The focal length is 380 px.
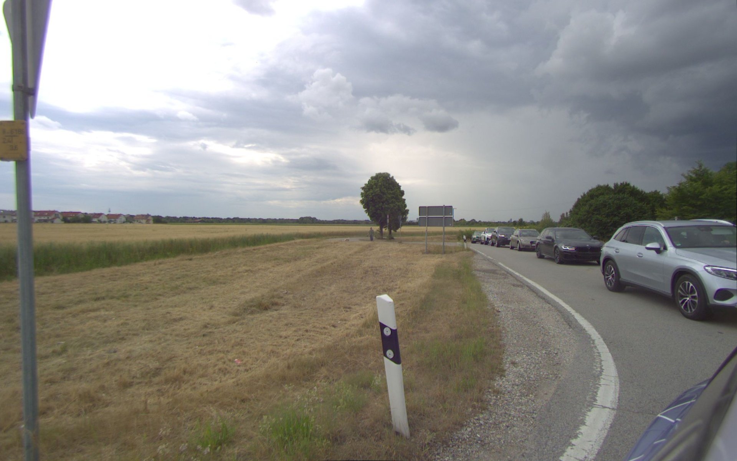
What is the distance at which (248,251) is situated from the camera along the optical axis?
22.3 m

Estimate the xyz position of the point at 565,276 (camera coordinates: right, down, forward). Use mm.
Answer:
(6045, 1444, 11389)

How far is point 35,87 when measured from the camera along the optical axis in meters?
2.01

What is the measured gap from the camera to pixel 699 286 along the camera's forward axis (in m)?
6.09

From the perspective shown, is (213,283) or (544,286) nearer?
(544,286)

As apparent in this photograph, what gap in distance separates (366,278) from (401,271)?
2.11 metres

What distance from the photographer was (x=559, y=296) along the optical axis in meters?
8.30

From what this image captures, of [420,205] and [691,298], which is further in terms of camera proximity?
[420,205]

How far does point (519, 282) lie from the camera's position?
423 inches

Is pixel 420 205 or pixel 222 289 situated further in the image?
pixel 420 205

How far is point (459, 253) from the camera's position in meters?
21.2

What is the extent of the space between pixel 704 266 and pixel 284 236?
35516 mm

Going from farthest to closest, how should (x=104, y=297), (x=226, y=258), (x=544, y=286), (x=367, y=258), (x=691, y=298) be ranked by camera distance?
(x=367, y=258) > (x=226, y=258) > (x=544, y=286) > (x=104, y=297) > (x=691, y=298)

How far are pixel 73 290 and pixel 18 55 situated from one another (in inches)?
369

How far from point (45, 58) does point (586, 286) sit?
1064 cm

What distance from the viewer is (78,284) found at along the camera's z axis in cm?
994

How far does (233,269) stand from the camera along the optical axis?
1394 cm

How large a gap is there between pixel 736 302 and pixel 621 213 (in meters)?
47.3

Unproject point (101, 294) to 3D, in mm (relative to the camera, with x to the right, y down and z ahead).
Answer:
(-5851, 1463, 8494)

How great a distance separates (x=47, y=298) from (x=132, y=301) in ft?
6.15

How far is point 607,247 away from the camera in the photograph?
30.8 ft

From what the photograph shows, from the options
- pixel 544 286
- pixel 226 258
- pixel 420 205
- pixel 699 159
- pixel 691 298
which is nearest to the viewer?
pixel 691 298

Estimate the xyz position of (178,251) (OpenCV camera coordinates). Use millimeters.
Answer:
(-10014, 1338, 20637)
